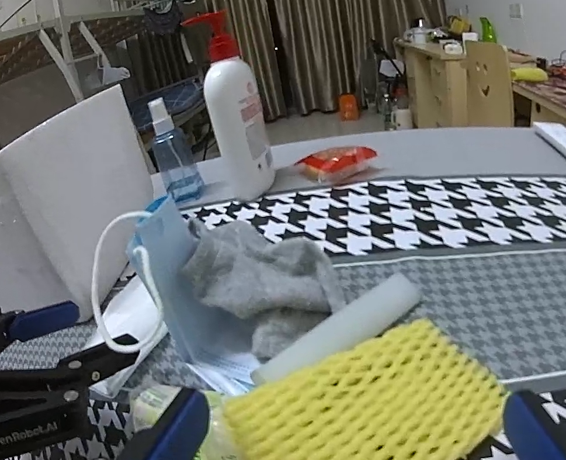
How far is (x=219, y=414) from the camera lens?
132 mm

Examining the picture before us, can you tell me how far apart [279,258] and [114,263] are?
18.8cm

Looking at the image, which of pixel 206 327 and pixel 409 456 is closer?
pixel 409 456

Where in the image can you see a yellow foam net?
(363,425)

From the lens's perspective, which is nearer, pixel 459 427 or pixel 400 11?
pixel 459 427

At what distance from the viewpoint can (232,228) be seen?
0.22 meters

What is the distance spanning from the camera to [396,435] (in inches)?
4.48

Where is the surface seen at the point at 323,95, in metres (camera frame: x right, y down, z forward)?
(0.369, -1.407, 3.539)

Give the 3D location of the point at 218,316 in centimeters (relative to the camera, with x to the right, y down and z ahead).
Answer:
(-3.9, 4.9, 20.2)

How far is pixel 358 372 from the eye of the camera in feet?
0.46

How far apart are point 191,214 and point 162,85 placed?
155.35 inches

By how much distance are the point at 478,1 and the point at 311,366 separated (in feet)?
9.57

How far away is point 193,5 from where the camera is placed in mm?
3050

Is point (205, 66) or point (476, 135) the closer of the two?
point (476, 135)

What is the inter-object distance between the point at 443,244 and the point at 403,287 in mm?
69

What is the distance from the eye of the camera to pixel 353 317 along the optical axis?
17.9 cm

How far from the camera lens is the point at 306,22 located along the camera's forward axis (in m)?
3.20

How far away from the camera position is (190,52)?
3137 millimetres
